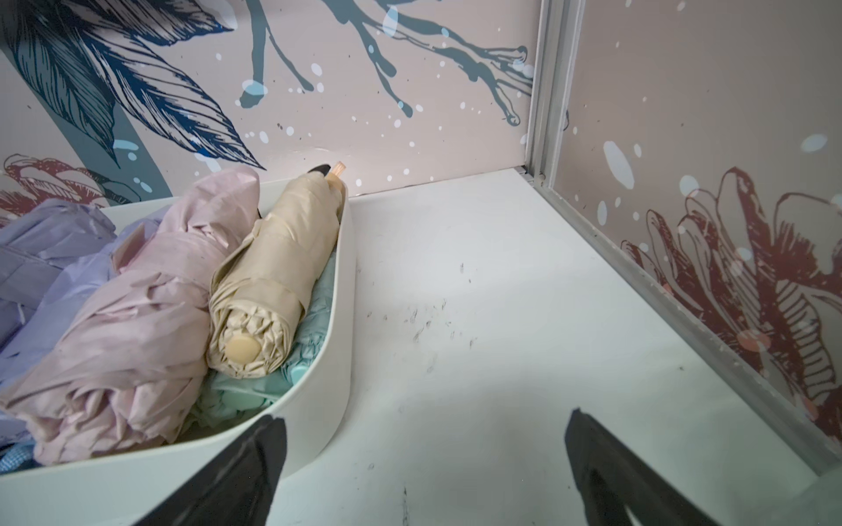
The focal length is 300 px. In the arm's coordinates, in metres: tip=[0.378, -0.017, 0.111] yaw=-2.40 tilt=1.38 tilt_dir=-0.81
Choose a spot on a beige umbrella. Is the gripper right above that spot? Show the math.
Beige umbrella: pixel (261, 286)
Where the gripper would land: (436, 524)
Offset right in the image ≈ -0.086 m
Offset up in the image ≈ 0.069 m
Image right, in the arm's axes = (cos(yaw), sin(yaw)) = (cos(-2.40), sin(-2.40)) = (-0.737, -0.675)
Image up, in the arm's axes = (-sin(yaw), cos(yaw)) = (0.675, -0.737)
Move = offset right × image right + offset up × image up = -0.086 × (-0.737, -0.675) + 0.069 × (0.675, -0.737) = (0.110, 0.007) m
New position = tip + move = (0.378, -0.017) + (0.110, 0.007) = (0.488, -0.010) m
Length of the move = √(0.110² + 0.007²) = 0.110 m
Lined up (within 0.02 m)? 0.110 ≥ 0.02, so no
